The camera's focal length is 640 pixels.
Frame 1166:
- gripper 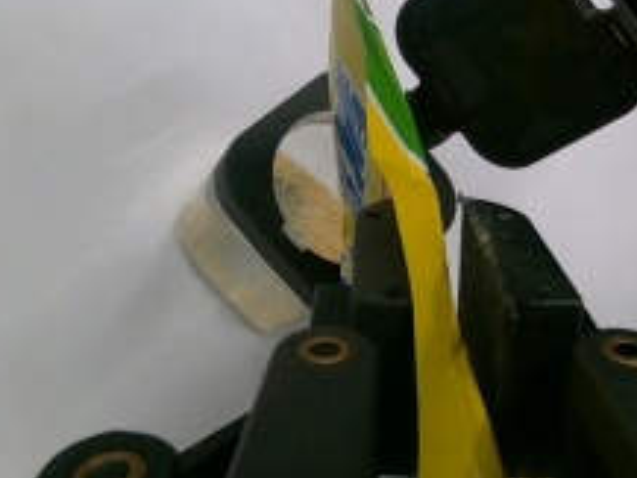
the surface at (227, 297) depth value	280 mm.
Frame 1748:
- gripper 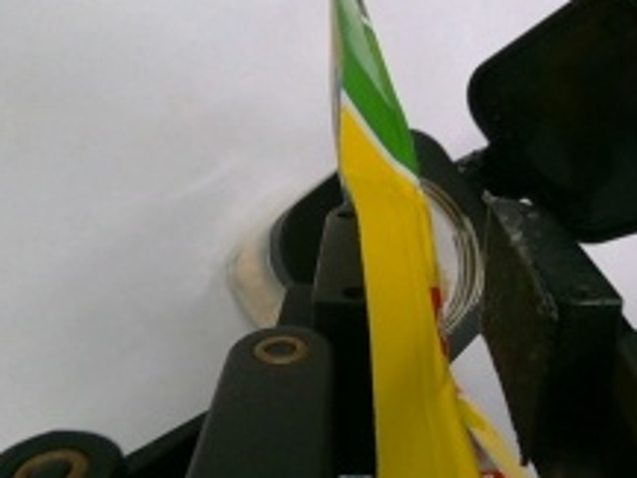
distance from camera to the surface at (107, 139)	264 mm.
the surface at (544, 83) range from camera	193 mm.
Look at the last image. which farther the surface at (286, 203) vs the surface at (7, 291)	The surface at (286, 203).
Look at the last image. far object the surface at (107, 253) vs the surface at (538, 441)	The surface at (107, 253).
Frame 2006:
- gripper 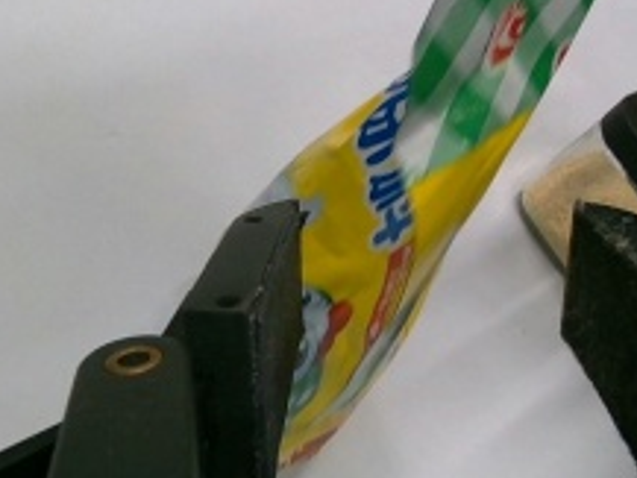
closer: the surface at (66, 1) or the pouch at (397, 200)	The pouch at (397, 200).
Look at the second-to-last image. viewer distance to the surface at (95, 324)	252 mm.
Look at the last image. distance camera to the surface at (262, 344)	80 mm.
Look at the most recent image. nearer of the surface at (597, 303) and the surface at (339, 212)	The surface at (597, 303).
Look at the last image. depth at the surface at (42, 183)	247 mm.
